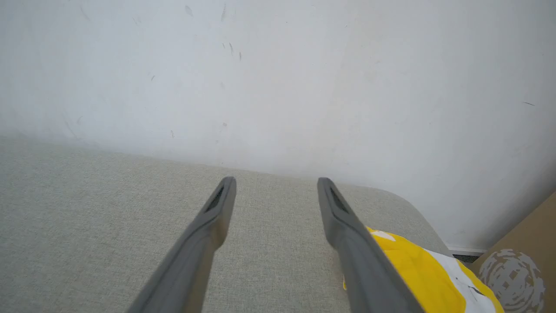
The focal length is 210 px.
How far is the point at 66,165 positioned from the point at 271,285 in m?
0.384

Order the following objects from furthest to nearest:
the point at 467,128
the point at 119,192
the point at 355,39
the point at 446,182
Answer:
1. the point at 446,182
2. the point at 467,128
3. the point at 355,39
4. the point at 119,192

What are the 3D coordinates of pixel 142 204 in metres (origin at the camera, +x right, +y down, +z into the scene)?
(-0.190, 0.068, 0.301)

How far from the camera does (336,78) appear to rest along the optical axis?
1.433ft

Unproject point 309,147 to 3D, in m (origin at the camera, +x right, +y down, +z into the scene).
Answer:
(0.081, -0.021, 0.528)

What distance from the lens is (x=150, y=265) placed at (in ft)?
0.750

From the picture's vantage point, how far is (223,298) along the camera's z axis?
0.710 feet

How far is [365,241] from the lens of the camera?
69 mm

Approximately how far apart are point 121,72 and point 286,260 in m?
0.485

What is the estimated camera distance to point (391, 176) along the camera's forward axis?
571 mm

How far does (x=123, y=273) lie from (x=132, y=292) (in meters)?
0.025

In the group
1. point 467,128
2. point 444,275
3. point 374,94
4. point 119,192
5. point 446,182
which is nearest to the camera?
point 444,275

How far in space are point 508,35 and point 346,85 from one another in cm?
31.6

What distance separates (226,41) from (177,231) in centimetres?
34.0

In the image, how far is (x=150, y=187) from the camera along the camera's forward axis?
336mm

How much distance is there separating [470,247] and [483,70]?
64.2cm

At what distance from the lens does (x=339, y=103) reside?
1.528 ft

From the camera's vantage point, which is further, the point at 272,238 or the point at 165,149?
the point at 165,149

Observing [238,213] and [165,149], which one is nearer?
[238,213]

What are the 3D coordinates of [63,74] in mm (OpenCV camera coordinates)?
(-460, -176, 441)

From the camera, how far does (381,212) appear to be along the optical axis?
0.400 meters

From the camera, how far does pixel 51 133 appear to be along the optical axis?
1.705 ft

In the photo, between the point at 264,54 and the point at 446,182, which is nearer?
the point at 264,54
